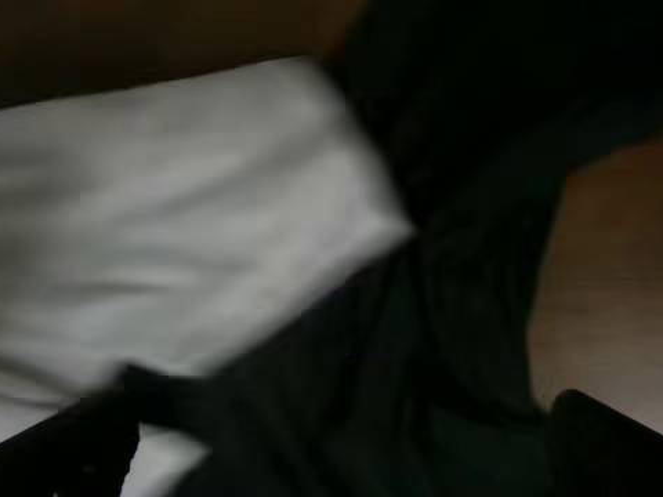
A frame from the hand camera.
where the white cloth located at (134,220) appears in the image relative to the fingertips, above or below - Above
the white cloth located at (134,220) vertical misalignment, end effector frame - Down 5 cm
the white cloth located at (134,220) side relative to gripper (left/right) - Left
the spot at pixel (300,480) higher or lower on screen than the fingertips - Lower
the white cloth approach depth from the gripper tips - 23 cm
